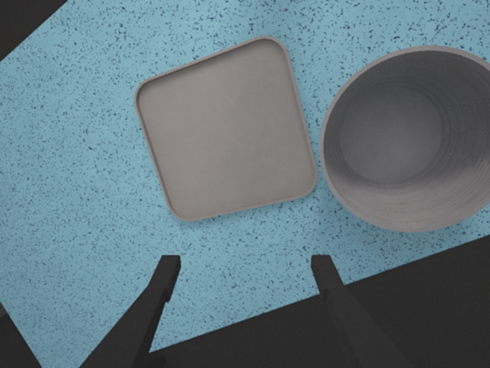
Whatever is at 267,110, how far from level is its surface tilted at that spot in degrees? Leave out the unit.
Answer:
0
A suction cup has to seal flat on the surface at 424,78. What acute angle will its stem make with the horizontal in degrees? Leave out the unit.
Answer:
17
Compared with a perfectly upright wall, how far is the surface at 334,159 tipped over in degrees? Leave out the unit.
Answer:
15
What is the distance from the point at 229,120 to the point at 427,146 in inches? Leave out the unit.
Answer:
10
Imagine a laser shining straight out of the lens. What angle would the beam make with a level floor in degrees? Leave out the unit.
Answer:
71
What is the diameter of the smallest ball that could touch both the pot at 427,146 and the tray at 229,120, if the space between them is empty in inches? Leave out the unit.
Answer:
1
